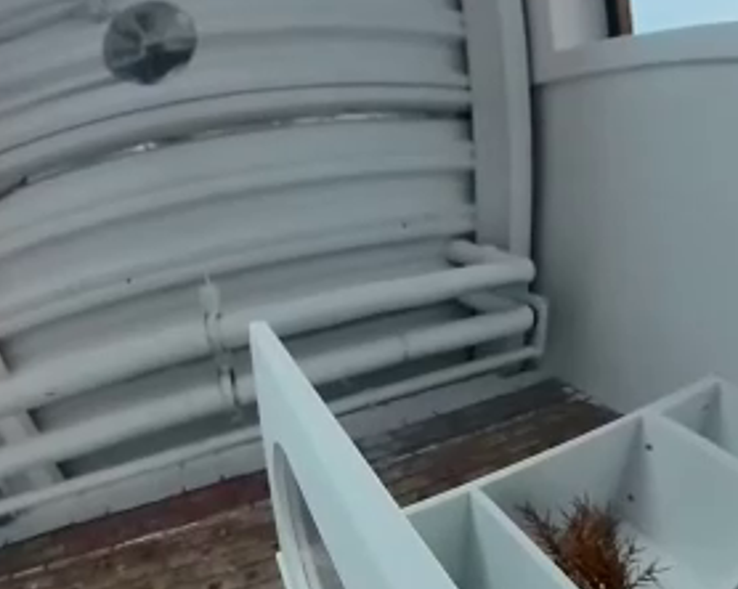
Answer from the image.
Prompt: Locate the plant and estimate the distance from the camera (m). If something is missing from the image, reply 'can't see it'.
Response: (x=598, y=547), 0.43 m

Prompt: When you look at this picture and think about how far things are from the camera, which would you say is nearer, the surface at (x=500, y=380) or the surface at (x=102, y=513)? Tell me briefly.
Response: The surface at (x=102, y=513).

